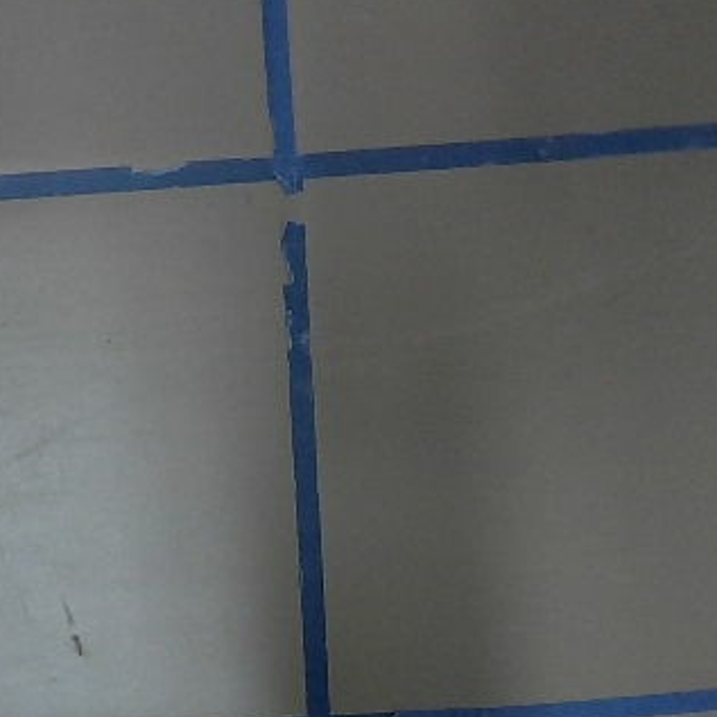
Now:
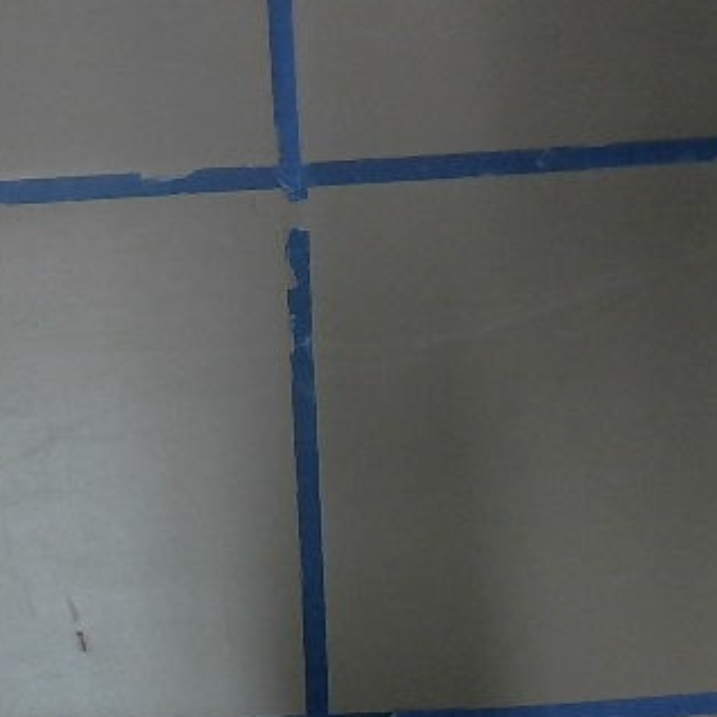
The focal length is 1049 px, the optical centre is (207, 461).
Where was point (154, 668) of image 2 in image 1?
[152, 671]
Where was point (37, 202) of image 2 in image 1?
[24, 198]
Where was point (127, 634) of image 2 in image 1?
[124, 638]
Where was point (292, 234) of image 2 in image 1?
[288, 228]
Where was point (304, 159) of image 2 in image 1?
[299, 150]
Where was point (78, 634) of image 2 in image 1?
[74, 638]
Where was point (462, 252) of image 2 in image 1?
[463, 244]
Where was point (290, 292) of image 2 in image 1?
[287, 288]
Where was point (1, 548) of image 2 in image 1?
out of view
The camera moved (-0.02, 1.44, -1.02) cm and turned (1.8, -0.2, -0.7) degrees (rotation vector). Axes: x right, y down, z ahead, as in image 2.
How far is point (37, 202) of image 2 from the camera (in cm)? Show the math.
Match in image 1: (24, 198)
Lens distortion: small
Corrected for the turn = (24, 198) rotated by (-1.8, 0.2, 0.7) degrees = (32, 231)
Parallax in y = 231 − 202 = 29 px
Pixels from centre = 231 − 461 = -230 px
Depth = (focal length × move down − pixels from centre × move ahead) / parallax = (1049 × 1.44 − (-230) × (-1.02)) / 29 = (1510.56 − 234.6) / 29 = 1275.96 / 29 = 44.0 cm
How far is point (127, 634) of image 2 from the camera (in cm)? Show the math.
Match in image 1: (124, 638)
Lens distortion: small
Corrected for the turn = (124, 638) rotated by (-1.8, 0.2, 0.7) degrees = (125, 671)
Parallax in y = 671 − 634 = 37 px
Pixels from centre = 671 − 461 = 210 px
Depth = (focal length × move down − pixels from centre × move ahead) / parallax = (1049 × 1.44 − 210 × (-1.02)) / 37 = (1510.56 − (-214.2)) / 37 = 1724.76 / 37 = 46.6 cm
